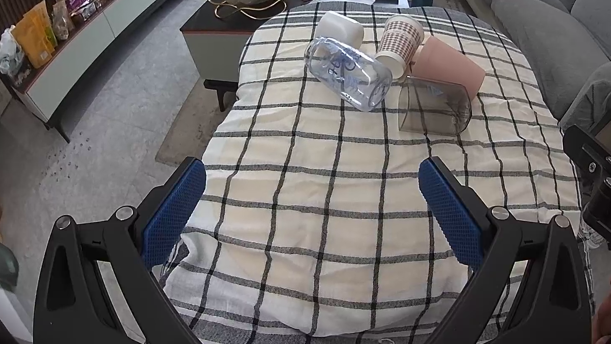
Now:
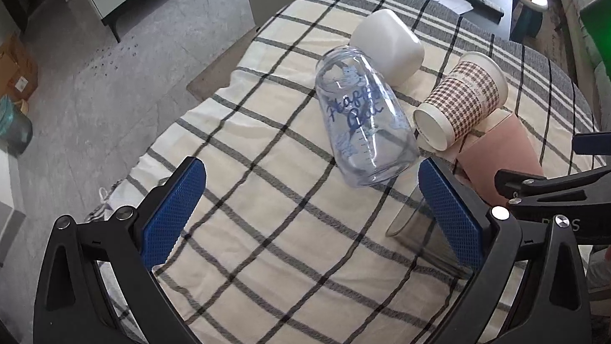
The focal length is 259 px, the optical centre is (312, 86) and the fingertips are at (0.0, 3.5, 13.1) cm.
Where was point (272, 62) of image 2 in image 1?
[265, 72]
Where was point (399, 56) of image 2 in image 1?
[349, 36]
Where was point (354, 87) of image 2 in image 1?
[338, 54]
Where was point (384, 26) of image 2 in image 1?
[333, 21]
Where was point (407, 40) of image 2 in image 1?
[351, 24]
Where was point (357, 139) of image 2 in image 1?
[348, 89]
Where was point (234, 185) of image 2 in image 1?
[288, 151]
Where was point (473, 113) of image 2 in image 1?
[409, 47]
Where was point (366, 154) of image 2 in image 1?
[360, 95]
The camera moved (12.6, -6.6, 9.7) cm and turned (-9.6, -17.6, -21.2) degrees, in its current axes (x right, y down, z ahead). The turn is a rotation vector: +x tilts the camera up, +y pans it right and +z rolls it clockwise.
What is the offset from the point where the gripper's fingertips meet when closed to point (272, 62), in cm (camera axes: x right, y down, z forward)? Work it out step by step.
Match in image 1: (265, 72)
Lens distortion: small
Corrected for the turn = (265, 72) rotated by (9.6, 17.6, 21.2) degrees = (360, 27)
Parallax in x = 360 - 272 = 88 px
Pixels from centre = 360 - 312 = 48 px
Depth = (focal length × move right - pixels from centre × move ahead) / parallax = (259 × 12.6 - 48 × 9.7) / 88 = (3263.4 - 465.6) / 88 = 2797.8 / 88 = 31.8 cm
Right of the camera = (x - centre x) × depth / focal length = (272 - 312) × 31.8 / 259 = -4.9 cm
Down from the camera = (y - centre y) × depth / focal length = (62 - 86) × 31.8 / 259 = -2.9 cm
Offset = (right, down, depth) - fingertips = (-4.9, -2.9, 31.8) - (0.0, 3.5, 13.1) = (-4.9, -6.4, 18.7) cm
Between the fingers? no
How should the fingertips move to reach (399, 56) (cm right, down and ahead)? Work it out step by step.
Match in image 1: (349, 36)
Lens distortion: small
Corrected for the turn = (349, 36) rotated by (9.6, 17.6, 21.2) degrees = (467, 17)
Parallax in x = 467 - 399 = 68 px
Pixels from centre = 467 - 312 = 155 px
Depth = (focal length × move right - pixels from centre × move ahead) / parallax = (259 × 12.6 - 155 × 9.7) / 68 = (3263.4 - 1503.5) / 68 = 1759.9 / 68 = 25.9 cm
Right of the camera ≈ 9.1 cm
Down from the camera ≈ -3.1 cm
Offset = (right, down, depth) - fingertips = (9.1, -3.1, 25.9) - (0.0, 3.5, 13.1) = (9.1, -6.6, 12.8) cm
Between the fingers? no
